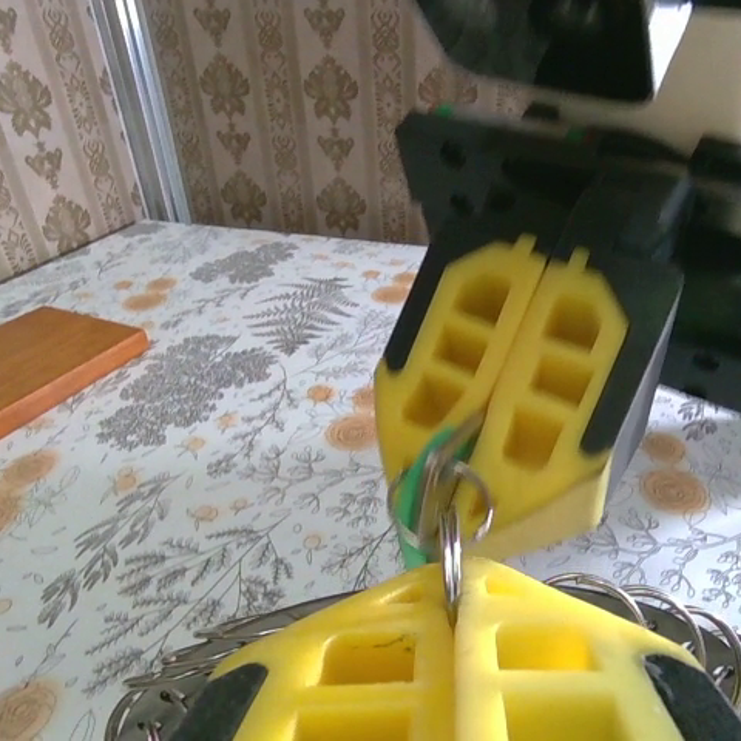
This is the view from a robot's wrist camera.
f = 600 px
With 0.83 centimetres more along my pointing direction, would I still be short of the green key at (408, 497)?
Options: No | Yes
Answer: Yes
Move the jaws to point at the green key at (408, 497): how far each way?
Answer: Left: 0.8 centimetres, up: 0.2 centimetres
